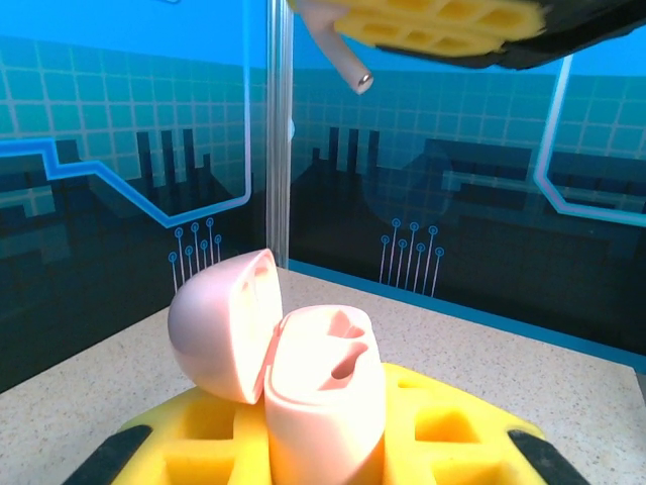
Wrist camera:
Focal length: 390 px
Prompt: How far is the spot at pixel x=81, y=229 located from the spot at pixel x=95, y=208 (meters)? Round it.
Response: Best guess: 0.03 meters.

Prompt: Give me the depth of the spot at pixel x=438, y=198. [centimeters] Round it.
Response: 72 centimeters, roughly.

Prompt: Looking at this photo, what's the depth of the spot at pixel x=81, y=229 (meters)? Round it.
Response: Around 0.52 meters.

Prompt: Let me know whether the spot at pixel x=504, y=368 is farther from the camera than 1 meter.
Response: no

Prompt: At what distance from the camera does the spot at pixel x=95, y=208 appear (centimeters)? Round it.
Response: Its depth is about 54 centimeters.

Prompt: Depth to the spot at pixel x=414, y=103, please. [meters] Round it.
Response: 0.69 meters or so.

